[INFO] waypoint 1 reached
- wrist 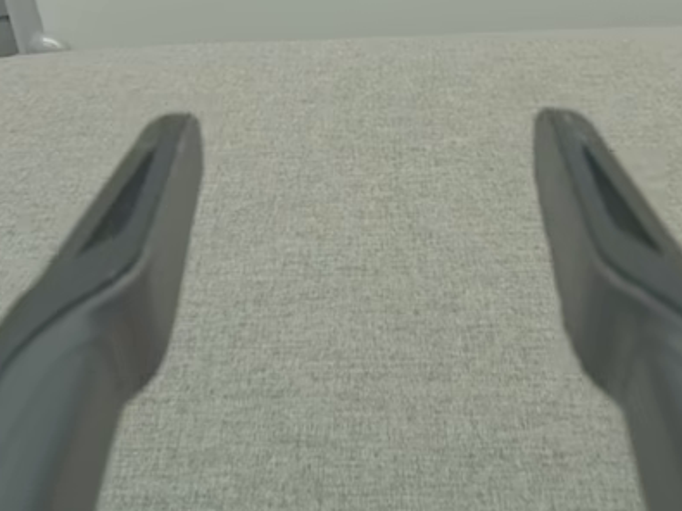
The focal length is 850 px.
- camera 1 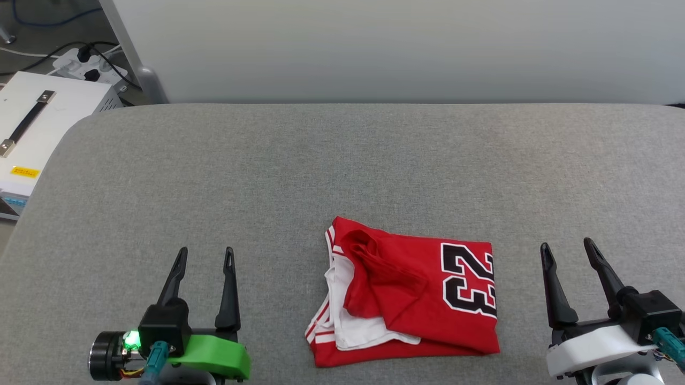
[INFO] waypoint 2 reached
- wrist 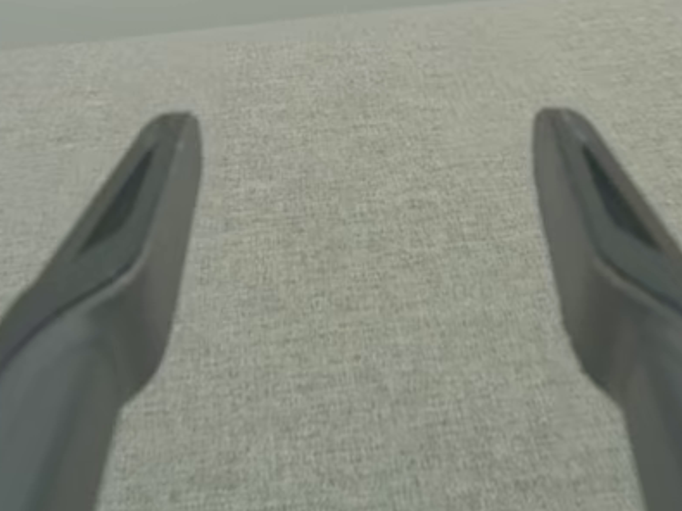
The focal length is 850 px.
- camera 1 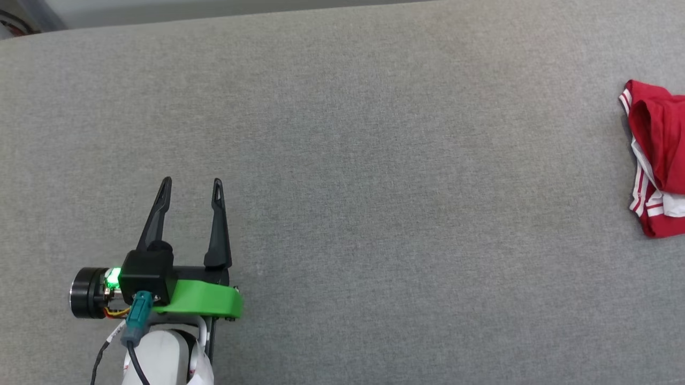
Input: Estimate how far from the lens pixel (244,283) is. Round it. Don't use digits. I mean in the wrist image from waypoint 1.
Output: thirty-one centimetres
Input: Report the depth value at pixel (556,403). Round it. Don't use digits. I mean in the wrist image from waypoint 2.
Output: twenty-one centimetres
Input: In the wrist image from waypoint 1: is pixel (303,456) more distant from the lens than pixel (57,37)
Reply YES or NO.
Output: NO
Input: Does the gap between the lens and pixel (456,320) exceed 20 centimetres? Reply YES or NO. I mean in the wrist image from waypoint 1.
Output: YES
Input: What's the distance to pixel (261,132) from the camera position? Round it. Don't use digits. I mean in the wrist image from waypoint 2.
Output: twenty-nine centimetres
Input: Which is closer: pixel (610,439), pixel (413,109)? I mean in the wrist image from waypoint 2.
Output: pixel (610,439)
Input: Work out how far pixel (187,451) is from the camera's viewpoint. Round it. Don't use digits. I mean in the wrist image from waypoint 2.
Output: twenty-one centimetres
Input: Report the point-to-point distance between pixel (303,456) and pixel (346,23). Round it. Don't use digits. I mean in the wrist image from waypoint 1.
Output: fifty-two centimetres
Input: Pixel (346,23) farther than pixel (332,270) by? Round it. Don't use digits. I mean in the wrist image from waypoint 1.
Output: forty centimetres
